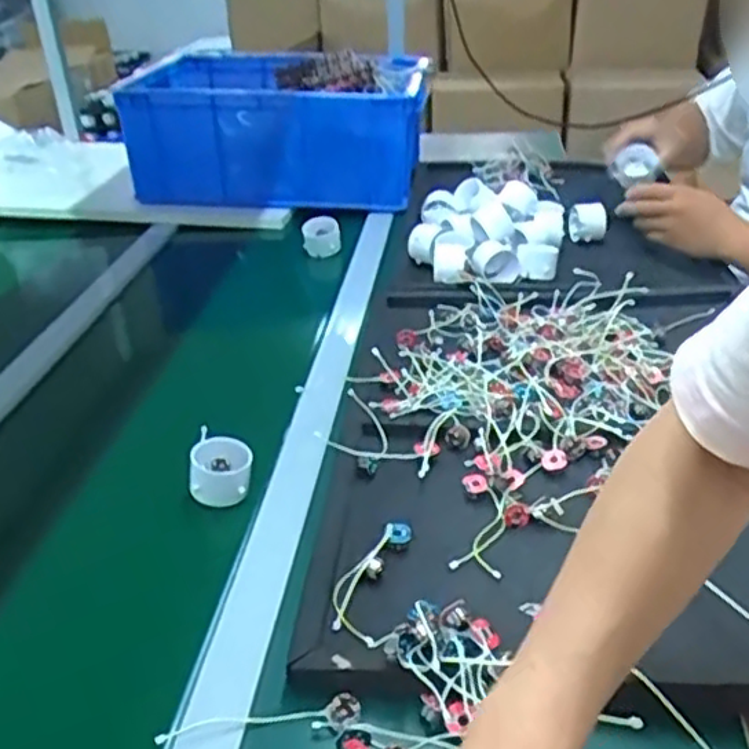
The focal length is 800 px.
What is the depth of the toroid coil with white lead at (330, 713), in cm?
47.7
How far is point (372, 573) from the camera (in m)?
0.554
